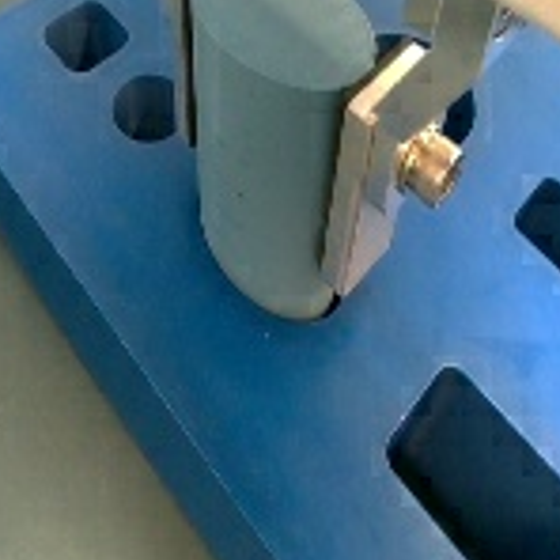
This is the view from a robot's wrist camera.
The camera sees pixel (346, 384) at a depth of 15.0 centimeters.
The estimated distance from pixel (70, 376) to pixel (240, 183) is 9.9 centimeters.
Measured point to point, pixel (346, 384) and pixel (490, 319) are 4.4 centimeters apart.
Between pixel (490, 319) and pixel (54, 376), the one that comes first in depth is pixel (490, 319).
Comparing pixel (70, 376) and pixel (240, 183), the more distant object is pixel (70, 376).
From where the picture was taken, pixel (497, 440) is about 15.6 centimeters away.
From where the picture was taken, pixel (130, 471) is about 18.4 centimeters away.
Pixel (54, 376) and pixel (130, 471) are 3.7 centimeters apart.
